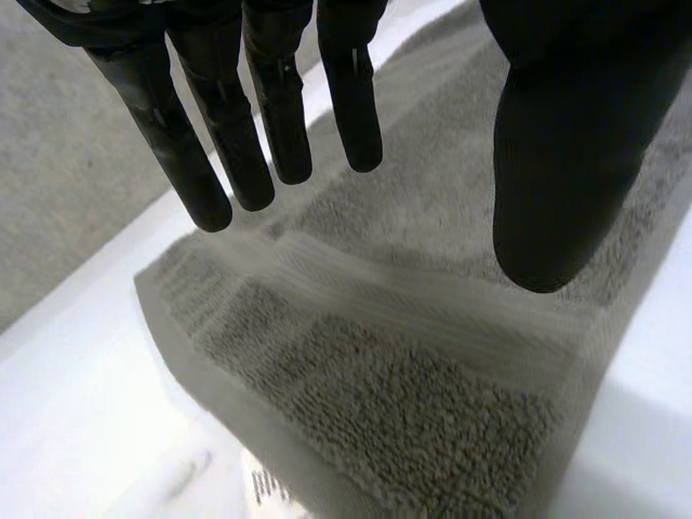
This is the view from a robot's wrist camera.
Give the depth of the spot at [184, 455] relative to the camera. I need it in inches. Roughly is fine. 8
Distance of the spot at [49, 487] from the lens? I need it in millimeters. 249
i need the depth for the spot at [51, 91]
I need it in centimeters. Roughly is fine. 58
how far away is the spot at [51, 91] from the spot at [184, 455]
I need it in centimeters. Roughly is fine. 60
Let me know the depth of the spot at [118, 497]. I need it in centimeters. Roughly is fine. 21
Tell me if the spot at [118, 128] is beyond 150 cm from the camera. no
